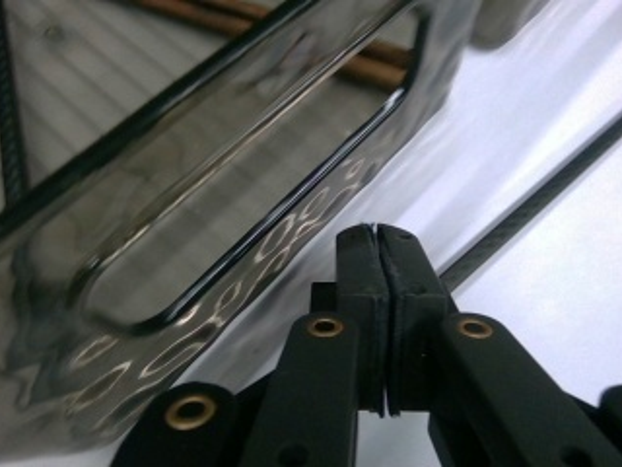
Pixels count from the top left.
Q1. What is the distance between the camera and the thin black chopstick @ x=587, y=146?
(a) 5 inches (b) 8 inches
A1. a

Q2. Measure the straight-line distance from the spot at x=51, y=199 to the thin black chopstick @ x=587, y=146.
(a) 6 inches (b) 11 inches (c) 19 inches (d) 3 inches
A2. a

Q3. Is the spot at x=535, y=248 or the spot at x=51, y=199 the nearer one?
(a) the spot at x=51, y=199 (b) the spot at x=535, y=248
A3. a

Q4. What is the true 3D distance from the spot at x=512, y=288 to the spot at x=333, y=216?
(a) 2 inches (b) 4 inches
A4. a

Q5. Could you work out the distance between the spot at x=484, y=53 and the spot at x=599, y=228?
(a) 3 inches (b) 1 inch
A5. a

